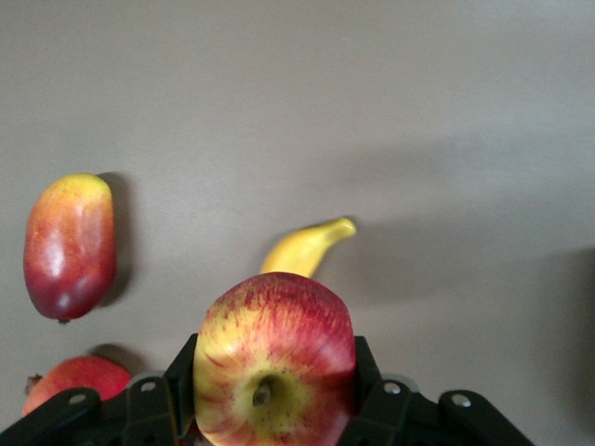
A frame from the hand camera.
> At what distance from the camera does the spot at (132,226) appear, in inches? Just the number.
13
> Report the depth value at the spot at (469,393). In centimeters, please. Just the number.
11
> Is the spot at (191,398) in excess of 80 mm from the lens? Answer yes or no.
yes
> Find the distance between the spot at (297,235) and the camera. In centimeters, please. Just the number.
30
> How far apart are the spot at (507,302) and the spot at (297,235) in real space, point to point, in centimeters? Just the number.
20
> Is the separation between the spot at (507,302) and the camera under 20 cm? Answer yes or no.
no
